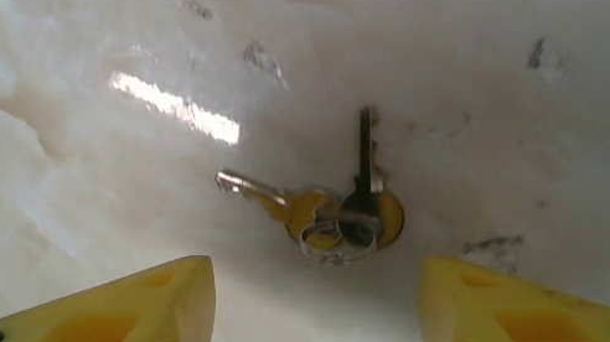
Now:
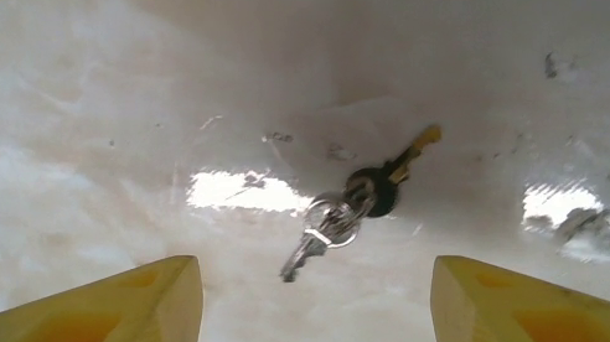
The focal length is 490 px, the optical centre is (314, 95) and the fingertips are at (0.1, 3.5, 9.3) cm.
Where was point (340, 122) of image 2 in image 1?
[273, 18]
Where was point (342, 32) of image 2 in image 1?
out of view
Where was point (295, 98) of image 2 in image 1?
out of view
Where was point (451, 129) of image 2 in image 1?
[395, 82]
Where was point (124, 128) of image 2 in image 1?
out of view
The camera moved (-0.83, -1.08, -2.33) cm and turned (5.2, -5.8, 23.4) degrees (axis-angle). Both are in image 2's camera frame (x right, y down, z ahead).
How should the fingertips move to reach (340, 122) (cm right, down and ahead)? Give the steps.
Same point in image 1: (273, 18)
Lens distortion: small
With the camera's turn undone = (273, 18) rotated by (-5.2, 5.8, -23.4) degrees = (304, 74)
Disparity in y = 74 - 122 = -48 px
Pixels from centre = 74 - 95 = -21 px
Depth = (focal length * move down - pixels from centre * move ahead) / disparity = (490 * (-1.08) - (-21) * (-2.33)) / (-48) = (-529.2 - 48.93) / (-48) = -578.13 / (-48) = 12.0 cm
Right of the camera = (x - centre x) * depth / focal length = (340 - 314) * 12.0 / 490 = 0.6 cm
Down from the camera = (y - centre y) * depth / focal length = (122 - 95) * 12.0 / 490 = 0.7 cm
Offset = (right, down, depth) - fingertips = (0.6, 0.7, 12.0) - (0.1, 3.5, 9.3) = (0.5, -2.8, 2.7) cm
Is that point where the fingertips would close? no
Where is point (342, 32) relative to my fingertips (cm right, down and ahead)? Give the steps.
Same point in image 1: out of view, so can't triangulate
Estimated depth: about 11.8 cm
Right of the camera = (x - centre x) * depth / focal length = (342 - 314) * 11.8 / 490 = 0.7 cm
Down from the camera = (y - centre y) * depth / focal length = (32 - 95) * 11.8 / 490 = -1.5 cm
Offset = (right, down, depth) - fingertips = (0.7, -1.5, 11.8) - (0.1, 3.5, 9.3) = (0.6, -5.0, 2.5) cm
Is that point where the fingertips would close? no
